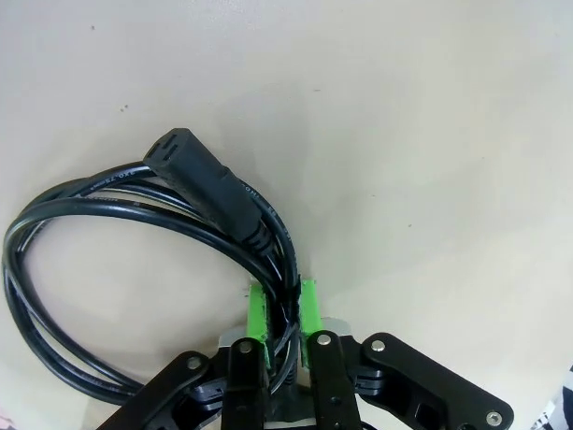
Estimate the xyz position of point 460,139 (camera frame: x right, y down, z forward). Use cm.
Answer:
(8.0, -3.5, 14.0)

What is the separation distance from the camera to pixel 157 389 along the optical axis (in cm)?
8.6

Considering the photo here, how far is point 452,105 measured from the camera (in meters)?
0.133

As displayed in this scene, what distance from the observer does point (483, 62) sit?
4.93 inches

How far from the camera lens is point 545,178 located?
15.4 cm

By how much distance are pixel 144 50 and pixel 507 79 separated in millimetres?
160

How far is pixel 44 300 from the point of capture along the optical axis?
0.149 m

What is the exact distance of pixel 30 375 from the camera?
171 millimetres

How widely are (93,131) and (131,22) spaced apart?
4.6 cm

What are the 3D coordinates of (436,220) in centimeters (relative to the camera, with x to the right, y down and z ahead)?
(7.3, 0.2, 15.5)

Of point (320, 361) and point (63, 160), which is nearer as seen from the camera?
point (320, 361)

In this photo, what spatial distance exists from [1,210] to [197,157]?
0.118m

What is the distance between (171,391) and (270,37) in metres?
0.124

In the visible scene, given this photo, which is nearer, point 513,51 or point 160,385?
point 160,385

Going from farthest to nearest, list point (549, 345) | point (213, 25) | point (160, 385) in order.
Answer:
point (549, 345) → point (213, 25) → point (160, 385)

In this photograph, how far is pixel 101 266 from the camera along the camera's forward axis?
0.145 m

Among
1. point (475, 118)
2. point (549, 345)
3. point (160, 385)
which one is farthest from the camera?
point (549, 345)

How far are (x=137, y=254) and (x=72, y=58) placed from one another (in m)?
0.091

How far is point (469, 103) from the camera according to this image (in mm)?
133

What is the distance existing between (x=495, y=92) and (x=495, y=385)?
0.252 m

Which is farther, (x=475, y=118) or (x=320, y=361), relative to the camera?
(x=475, y=118)

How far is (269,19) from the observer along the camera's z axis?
0.368 ft

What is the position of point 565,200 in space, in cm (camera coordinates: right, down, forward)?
(17.7, -1.0, 16.3)
